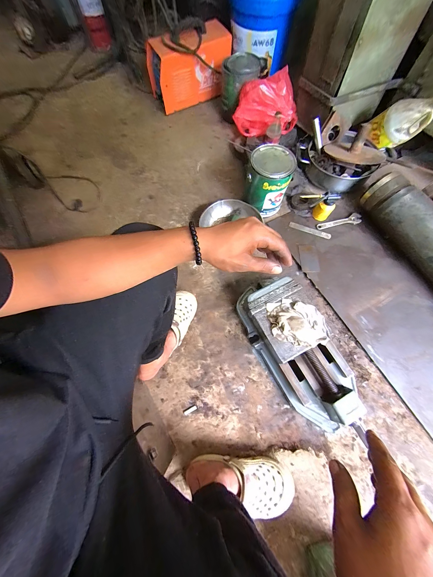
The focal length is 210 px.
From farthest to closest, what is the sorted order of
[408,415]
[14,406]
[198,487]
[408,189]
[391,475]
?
[408,189] → [408,415] → [198,487] → [14,406] → [391,475]

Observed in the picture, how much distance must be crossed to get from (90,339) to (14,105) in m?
2.004

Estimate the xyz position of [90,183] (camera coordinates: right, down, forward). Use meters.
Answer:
(-0.612, -0.510, 1.027)

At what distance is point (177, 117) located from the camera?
1.189 meters

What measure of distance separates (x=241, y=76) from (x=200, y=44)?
0.276 meters

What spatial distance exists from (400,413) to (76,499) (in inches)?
34.58

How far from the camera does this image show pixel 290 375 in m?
0.611

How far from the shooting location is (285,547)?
0.528m

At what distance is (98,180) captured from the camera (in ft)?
3.442

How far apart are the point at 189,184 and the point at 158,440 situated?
1017mm

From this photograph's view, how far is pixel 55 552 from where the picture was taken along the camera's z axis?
0.196 m

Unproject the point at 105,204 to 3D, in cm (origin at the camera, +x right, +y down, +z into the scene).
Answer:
(-52.6, -39.7, 100.3)

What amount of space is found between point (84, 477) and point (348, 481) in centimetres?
29.4

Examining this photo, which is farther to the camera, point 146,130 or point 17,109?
point 17,109

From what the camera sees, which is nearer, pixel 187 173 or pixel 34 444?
pixel 34 444

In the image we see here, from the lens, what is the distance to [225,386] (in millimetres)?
679

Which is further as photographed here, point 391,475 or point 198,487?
point 198,487

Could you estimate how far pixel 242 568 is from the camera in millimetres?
245

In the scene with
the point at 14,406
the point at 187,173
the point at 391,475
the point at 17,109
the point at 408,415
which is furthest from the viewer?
the point at 17,109

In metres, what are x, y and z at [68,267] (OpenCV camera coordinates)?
(-0.187, -0.027, 0.266)

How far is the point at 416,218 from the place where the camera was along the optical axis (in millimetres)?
750

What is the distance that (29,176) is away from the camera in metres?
1.027

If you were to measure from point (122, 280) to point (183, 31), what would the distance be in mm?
1390
